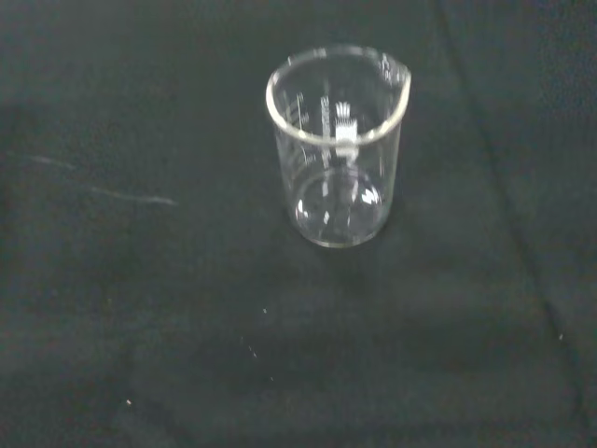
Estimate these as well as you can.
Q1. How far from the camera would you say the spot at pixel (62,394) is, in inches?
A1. 11.7 inches

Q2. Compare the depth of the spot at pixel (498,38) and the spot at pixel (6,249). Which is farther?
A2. the spot at pixel (498,38)

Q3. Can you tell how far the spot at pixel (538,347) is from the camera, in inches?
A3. 11.6 inches

